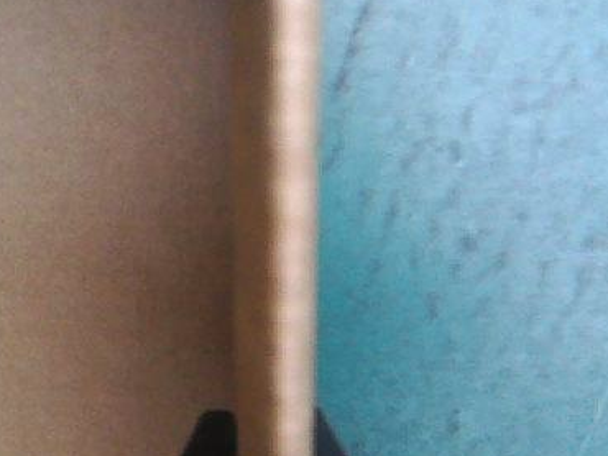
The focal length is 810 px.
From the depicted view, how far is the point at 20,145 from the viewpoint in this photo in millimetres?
147

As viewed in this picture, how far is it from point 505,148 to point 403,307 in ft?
0.121

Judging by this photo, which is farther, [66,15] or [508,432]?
[508,432]

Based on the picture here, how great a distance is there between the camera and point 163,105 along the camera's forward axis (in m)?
0.148

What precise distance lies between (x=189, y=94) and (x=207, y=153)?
0.011 m

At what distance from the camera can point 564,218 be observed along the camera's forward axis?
16.4 centimetres

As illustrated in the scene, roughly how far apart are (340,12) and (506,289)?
64 millimetres

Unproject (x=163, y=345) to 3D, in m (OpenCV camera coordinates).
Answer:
(-0.027, 0.023, 0.156)

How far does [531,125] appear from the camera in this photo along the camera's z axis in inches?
6.33

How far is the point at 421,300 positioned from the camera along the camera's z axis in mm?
166

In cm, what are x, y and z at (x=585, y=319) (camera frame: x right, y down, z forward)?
(5.6, 1.8, 16.7)

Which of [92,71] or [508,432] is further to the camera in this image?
[508,432]

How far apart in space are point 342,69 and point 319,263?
3.8cm

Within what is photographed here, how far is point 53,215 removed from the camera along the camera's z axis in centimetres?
15.0

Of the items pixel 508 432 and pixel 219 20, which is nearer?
pixel 219 20

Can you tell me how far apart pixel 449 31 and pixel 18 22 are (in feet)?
0.260

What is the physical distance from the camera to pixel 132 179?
15.0 centimetres

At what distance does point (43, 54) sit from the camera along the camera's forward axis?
145mm

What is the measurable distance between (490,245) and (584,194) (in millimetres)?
20

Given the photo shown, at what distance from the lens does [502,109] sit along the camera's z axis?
6.30 inches

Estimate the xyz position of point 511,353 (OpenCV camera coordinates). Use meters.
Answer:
(0.042, 0.026, 0.168)
